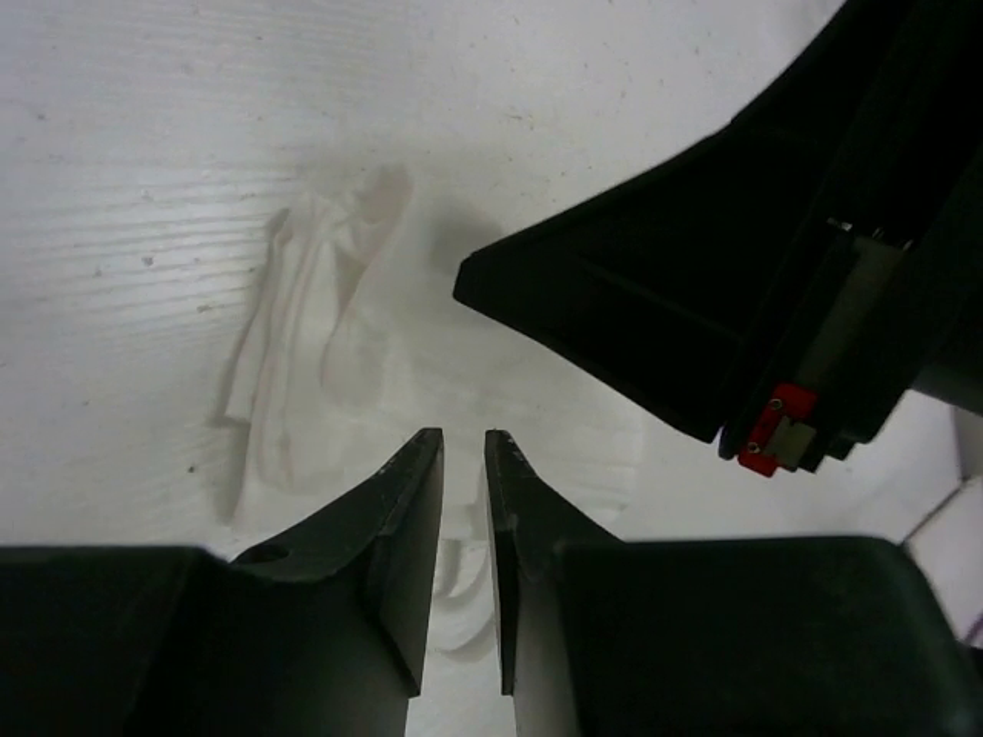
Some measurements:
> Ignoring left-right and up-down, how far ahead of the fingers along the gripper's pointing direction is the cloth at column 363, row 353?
approximately 6.1 cm
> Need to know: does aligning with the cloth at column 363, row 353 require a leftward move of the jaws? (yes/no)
yes
